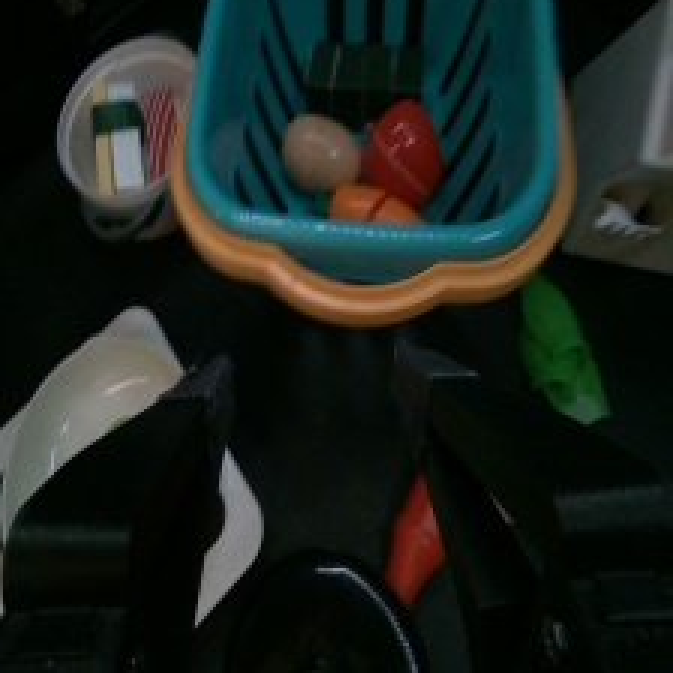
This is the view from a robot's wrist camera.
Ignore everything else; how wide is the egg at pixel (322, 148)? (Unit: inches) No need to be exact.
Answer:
About 2in.
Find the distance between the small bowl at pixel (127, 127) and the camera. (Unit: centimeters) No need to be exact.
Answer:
About 34cm.
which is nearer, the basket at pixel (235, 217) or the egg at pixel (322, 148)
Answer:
The basket.
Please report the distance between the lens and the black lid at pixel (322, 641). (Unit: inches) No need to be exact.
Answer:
About 9in.
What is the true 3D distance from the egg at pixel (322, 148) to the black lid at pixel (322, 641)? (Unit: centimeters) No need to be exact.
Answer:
About 22cm.
